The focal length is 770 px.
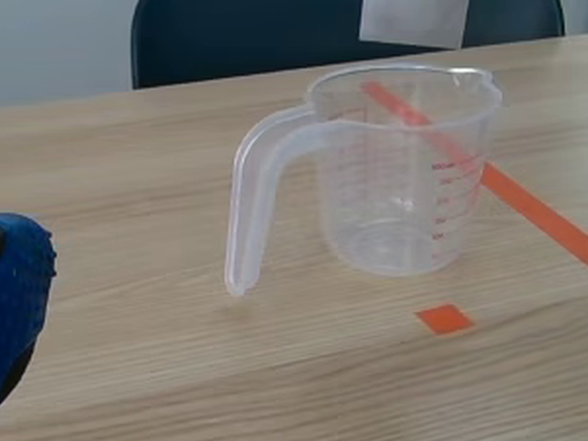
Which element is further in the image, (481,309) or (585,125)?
(585,125)

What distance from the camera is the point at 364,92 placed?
0.402m

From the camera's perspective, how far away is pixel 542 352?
33.7cm

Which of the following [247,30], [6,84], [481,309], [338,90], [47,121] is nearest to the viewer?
[481,309]

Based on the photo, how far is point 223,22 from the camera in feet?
2.503

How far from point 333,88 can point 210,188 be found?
13.1 centimetres

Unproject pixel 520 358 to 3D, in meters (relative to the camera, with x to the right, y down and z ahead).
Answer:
(0.099, 0.060, 0.333)

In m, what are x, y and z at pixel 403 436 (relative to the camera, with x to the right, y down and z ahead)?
(0.042, 0.083, 0.292)

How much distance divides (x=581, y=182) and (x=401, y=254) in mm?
179

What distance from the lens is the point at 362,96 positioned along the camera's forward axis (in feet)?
1.320

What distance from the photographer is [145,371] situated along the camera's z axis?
32.8 centimetres

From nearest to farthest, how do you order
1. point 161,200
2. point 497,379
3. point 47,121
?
point 497,379
point 161,200
point 47,121

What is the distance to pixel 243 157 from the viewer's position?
1.130 feet

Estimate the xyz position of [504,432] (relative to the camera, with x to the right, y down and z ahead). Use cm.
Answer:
(8.1, 8.2, 29.2)

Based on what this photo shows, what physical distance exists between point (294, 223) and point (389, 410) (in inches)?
6.48

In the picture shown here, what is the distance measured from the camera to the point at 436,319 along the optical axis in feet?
1.179

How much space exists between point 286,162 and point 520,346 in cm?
13.3

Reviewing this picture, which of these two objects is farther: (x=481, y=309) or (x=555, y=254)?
(x=555, y=254)

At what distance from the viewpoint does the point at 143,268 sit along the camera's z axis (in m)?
0.406

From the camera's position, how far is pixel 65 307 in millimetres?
373

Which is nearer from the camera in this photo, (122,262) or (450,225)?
(450,225)

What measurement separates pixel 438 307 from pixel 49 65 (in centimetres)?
115.3

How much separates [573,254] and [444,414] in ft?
0.501
